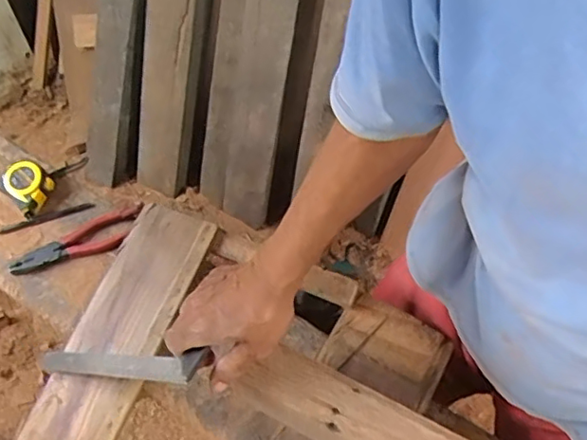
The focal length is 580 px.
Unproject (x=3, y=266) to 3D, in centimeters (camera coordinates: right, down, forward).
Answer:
(-38.3, 6.2, 75.1)

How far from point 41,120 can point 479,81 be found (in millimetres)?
1511

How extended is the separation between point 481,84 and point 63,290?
0.61 meters

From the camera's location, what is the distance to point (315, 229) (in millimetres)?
505

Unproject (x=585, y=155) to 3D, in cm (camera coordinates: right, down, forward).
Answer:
(13.6, -3.0, 28.2)

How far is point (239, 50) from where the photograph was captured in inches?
47.46

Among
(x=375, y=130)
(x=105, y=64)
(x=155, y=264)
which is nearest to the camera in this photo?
(x=375, y=130)

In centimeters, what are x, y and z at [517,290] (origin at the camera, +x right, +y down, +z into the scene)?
(16.5, 5.2, 44.3)

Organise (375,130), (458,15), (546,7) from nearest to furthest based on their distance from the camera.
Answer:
(546,7), (458,15), (375,130)

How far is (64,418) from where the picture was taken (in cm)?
67.3

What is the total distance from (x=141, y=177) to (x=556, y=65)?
124.3 centimetres

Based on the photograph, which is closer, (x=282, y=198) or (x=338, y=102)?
(x=338, y=102)

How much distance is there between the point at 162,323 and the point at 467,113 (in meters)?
0.47

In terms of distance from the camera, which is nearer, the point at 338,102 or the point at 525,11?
the point at 525,11

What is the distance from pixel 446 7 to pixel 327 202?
0.23 m

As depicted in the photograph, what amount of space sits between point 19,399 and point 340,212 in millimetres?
874

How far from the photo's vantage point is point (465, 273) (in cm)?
59.4

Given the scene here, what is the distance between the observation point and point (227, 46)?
4.014ft

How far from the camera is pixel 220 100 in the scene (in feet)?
4.12

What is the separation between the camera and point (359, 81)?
1.376ft

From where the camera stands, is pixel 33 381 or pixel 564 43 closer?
pixel 564 43

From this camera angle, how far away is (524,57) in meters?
0.27

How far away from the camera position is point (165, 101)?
4.253 ft
